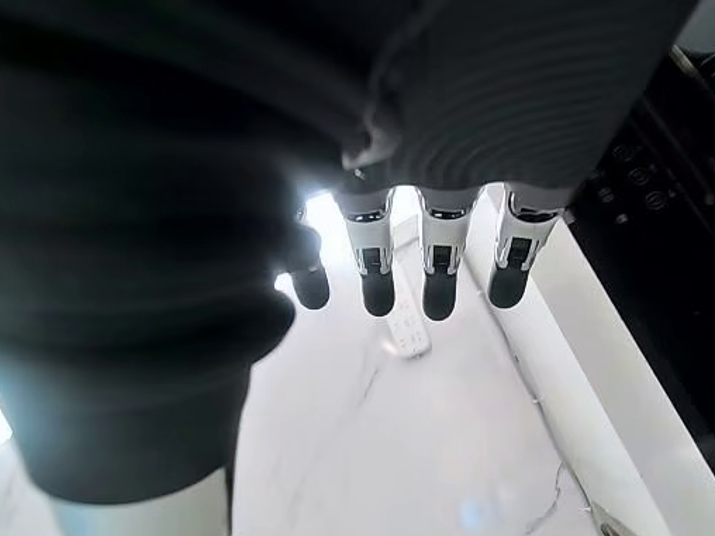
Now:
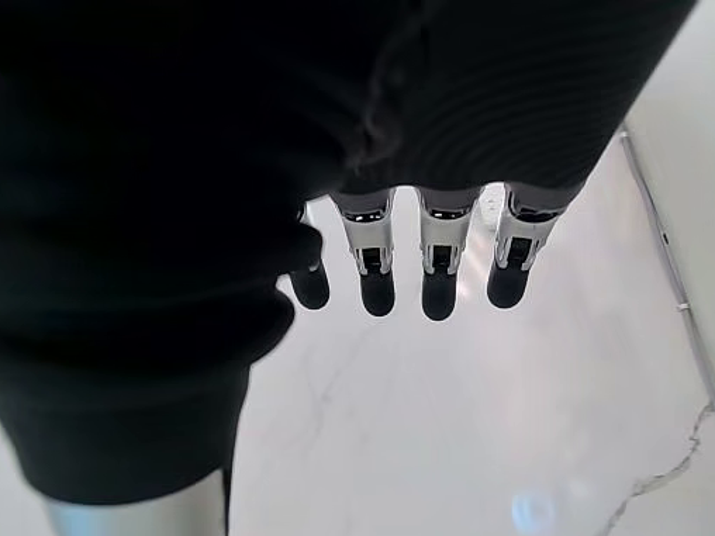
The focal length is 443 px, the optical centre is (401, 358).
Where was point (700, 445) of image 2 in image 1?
[561, 492]
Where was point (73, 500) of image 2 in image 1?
on the gripper
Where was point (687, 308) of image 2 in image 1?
[537, 402]
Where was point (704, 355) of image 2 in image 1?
[553, 427]
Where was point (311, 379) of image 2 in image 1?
hidden
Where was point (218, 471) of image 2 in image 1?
on the gripper
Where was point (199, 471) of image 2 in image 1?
on the gripper
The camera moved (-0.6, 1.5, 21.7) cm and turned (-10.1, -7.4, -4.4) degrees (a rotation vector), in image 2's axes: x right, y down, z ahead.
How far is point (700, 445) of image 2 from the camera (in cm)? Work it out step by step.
Match in image 1: (561, 492)
Lens distortion: small
Without the rotation = (561, 492) rotated by (10.1, 7.4, 4.4) degrees = (613, 429)
Shift in x = 613 - 700 = -87 px
Pixels from centre = 613 - 401 = 212 px
Depth = (focal length × move right - pixels from centre × move ahead) / shift = (443 × (-0.6) - 212 × 21.7) / (-87) = (-265.8 - 4600.4) / (-87) = -4866.2 / (-87) = 55.9 cm
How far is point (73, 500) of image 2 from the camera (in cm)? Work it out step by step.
Match in image 1: it moves with the camera, so can't triangulate
Depth by eye ≈ 5.4 cm
